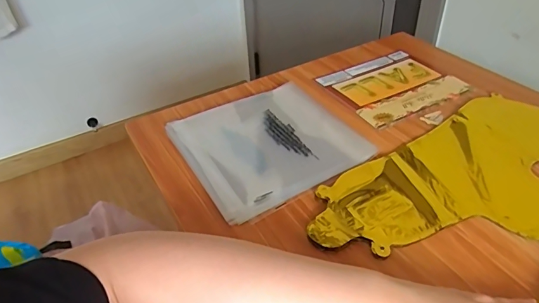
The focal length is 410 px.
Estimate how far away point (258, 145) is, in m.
0.54
